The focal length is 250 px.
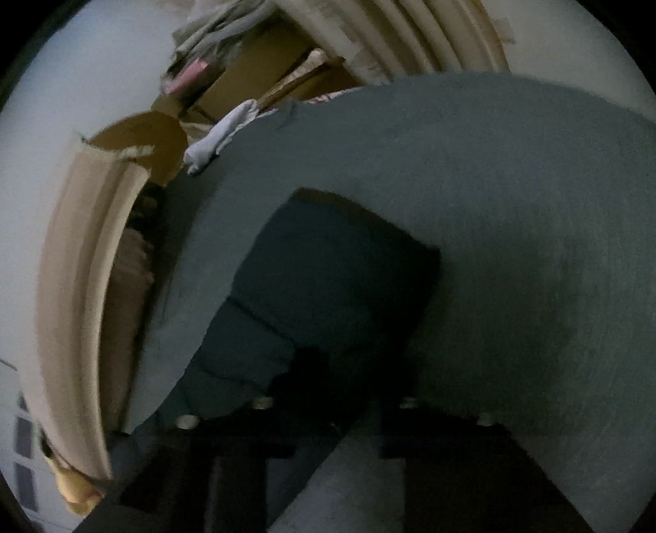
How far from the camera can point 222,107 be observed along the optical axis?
2.155 ft

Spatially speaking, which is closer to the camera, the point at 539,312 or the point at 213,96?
the point at 539,312

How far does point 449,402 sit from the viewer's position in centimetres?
10.7

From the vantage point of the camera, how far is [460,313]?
122 millimetres

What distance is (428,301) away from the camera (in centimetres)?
13.5

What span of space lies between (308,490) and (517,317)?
0.16m

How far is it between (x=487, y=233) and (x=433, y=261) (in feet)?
0.13

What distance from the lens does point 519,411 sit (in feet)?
0.28

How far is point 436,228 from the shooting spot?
15.0 centimetres

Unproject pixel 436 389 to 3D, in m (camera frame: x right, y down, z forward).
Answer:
(0.053, 0.052, 0.114)

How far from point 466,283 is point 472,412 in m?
0.07

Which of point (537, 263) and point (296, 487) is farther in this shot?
point (296, 487)

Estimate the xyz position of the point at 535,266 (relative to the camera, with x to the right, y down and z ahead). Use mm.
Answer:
(110, -11, 104)

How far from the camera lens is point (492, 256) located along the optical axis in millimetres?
122

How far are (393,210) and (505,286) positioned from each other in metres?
0.10

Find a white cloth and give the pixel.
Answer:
[221,135]

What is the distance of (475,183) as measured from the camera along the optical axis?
14.2 cm

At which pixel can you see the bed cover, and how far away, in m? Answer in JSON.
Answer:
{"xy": [512, 204], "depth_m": 0.122}
